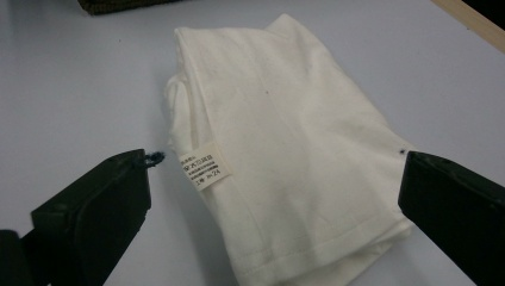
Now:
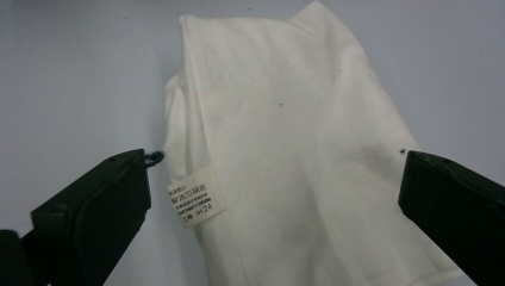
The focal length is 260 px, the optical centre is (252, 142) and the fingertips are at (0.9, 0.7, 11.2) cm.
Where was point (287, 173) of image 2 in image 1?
[280, 142]
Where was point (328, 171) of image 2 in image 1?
[313, 141]
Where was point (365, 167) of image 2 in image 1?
[343, 136]
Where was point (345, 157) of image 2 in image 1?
[326, 130]
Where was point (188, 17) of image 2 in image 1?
[182, 28]
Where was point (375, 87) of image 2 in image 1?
[341, 75]
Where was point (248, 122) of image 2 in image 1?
[242, 104]
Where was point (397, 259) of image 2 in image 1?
[381, 205]
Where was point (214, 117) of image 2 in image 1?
[214, 100]
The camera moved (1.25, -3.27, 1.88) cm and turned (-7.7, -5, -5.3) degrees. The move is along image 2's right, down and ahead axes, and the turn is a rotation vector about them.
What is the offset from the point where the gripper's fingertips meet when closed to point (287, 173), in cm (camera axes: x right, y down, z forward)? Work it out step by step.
Same point in image 1: (280, 142)
Lens distortion: small
Corrected for the turn = (280, 142) rotated by (7.7, 5, 5.3) degrees = (305, 110)
Parallax in y = 110 - 173 = -63 px
Pixels from centre = 110 - 142 = -32 px
Depth = (focal length × move down - pixels from centre × move ahead) / parallax = (260 × (-3.27) - (-32) × 1.88) / (-63) = (-850.2 - (-60.16)) / (-63) = -790.04 / (-63) = 12.5 cm
Right of the camera = (x - centre x) × depth / focal length = (287 - 252) × 12.5 / 260 = 1.7 cm
Down from the camera = (y - centre y) × depth / focal length = (173 - 142) × 12.5 / 260 = 1.5 cm
Offset = (right, down, depth) - fingertips = (1.7, 1.5, 12.5) - (0.9, 0.7, 11.2) = (0.8, 0.8, 1.3) cm
Is that point where the fingertips would close? maybe
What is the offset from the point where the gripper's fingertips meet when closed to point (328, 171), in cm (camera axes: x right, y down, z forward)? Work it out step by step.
Same point in image 1: (313, 141)
Lens distortion: small
Corrected for the turn = (313, 141) rotated by (7.7, 5, 5.3) degrees = (340, 112)
Parallax in y = 112 - 171 = -59 px
Pixels from centre = 112 - 142 = -30 px
Depth = (focal length × move down - pixels from centre × move ahead) / parallax = (260 × (-3.27) - (-30) × 1.88) / (-59) = (-850.2 - (-56.4)) / (-59) = -793.8 / (-59) = 13.5 cm
Right of the camera = (x - centre x) × depth / focal length = (328 - 252) × 13.5 / 260 = 3.9 cm
Down from the camera = (y - centre y) × depth / focal length = (171 - 142) × 13.5 / 260 = 1.5 cm
Offset = (right, down, depth) - fingertips = (3.9, 1.5, 13.5) - (0.9, 0.7, 11.2) = (3.0, 0.8, 2.3) cm
Is that point where the fingertips would close? no
